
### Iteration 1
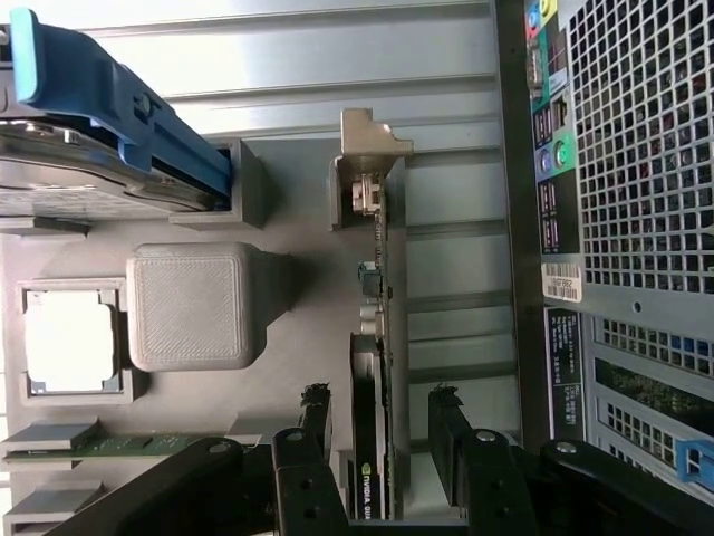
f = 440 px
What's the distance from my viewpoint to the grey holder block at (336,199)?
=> 0.196 meters
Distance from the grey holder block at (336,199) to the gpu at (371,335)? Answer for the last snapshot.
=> 0.064 meters
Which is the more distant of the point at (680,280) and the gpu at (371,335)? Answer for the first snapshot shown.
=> the gpu at (371,335)

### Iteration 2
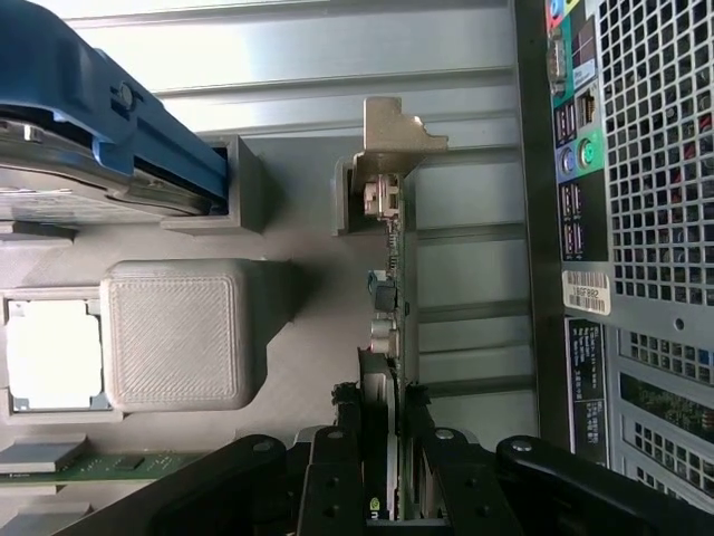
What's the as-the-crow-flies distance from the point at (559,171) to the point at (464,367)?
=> 0.107 meters
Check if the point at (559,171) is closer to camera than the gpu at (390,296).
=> no

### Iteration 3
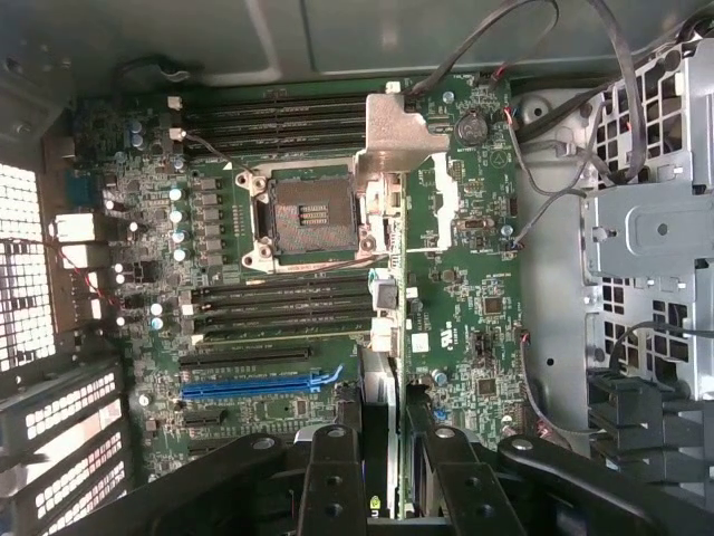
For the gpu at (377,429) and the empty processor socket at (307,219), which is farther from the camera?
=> the empty processor socket

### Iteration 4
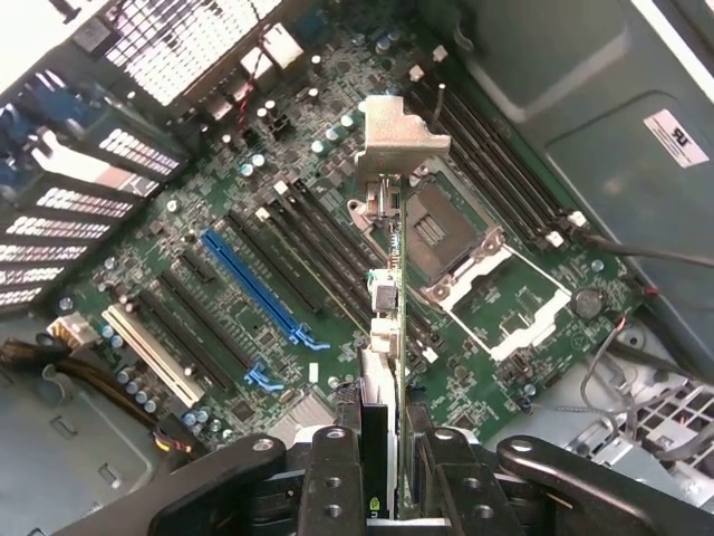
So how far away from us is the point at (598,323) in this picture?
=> 0.315 meters
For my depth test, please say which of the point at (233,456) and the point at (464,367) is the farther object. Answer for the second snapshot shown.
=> the point at (464,367)
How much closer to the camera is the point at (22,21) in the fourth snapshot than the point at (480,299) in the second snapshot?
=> 0.080 meters
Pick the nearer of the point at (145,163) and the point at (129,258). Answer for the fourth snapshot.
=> the point at (145,163)
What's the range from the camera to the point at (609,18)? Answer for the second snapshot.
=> 0.162 meters
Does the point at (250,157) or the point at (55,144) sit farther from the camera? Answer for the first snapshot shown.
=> the point at (250,157)
